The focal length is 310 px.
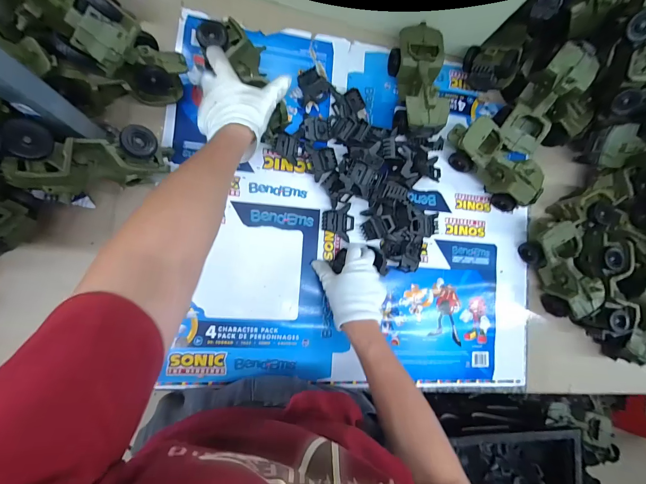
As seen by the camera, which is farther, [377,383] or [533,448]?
[533,448]

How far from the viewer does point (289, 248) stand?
53.6cm

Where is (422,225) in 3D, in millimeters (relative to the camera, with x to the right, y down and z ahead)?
(175, -28, 546)

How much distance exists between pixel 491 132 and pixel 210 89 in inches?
18.29

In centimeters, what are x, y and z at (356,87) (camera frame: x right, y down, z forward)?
(6.2, -28.6, 57.3)

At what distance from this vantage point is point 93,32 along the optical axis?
36.6 centimetres

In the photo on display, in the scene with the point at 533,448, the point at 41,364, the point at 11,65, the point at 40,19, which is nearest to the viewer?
the point at 41,364

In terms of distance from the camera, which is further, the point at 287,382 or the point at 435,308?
the point at 435,308

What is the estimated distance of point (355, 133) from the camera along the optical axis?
54.0 centimetres

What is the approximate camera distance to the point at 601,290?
0.549 meters

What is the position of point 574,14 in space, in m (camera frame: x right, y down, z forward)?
(0.409, -0.371, 0.505)

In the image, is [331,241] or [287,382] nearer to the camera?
[287,382]

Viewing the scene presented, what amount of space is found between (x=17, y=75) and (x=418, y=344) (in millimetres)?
643

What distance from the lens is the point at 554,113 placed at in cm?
58.7

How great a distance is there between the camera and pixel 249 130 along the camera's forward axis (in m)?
0.383

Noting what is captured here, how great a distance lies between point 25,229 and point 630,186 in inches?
38.14

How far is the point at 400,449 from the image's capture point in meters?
0.356

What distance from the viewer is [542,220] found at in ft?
1.966

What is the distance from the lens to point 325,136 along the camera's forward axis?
1.778 feet

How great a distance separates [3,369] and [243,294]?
0.372m

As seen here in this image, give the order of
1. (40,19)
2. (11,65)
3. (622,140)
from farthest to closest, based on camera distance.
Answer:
(622,140)
(40,19)
(11,65)

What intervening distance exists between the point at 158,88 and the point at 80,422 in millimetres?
465

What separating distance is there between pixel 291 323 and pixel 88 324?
37.6 centimetres
